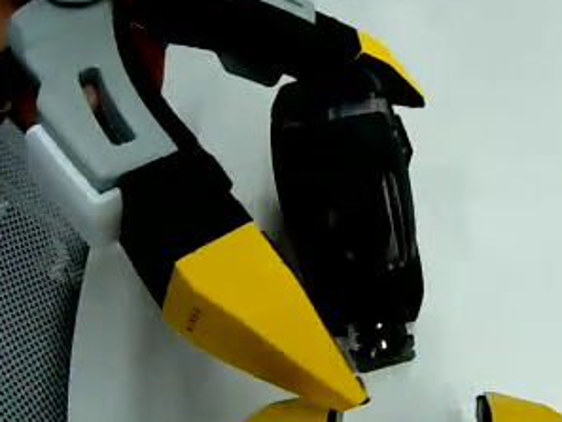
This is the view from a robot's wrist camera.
**What is the depth value of the tape measure at 351,209?**
Somewhere near 5 inches.

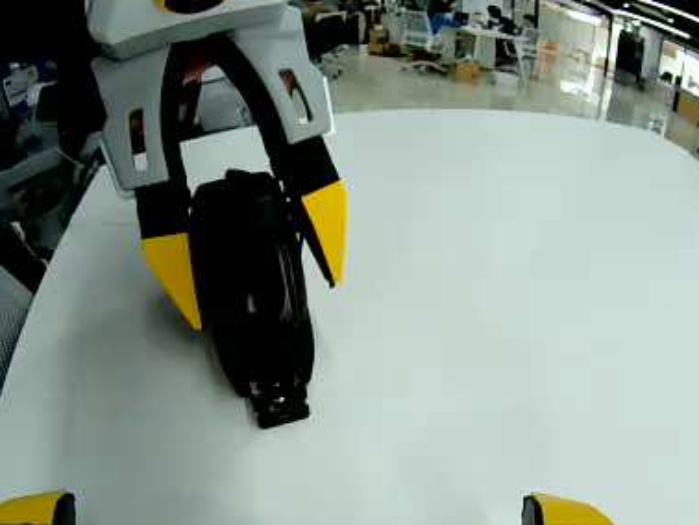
**What is the depth value of the chunky black tape measure at 248,270?**
Somewhere near 6 inches.

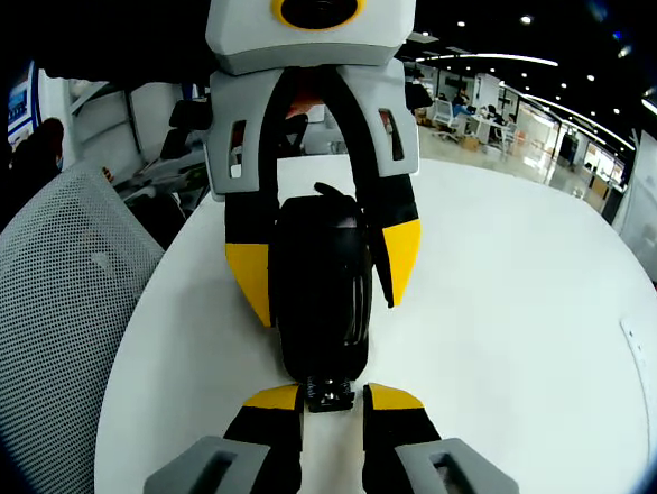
**What is the depth value of the spot at 382,70?**
Somewhere near 3 inches.

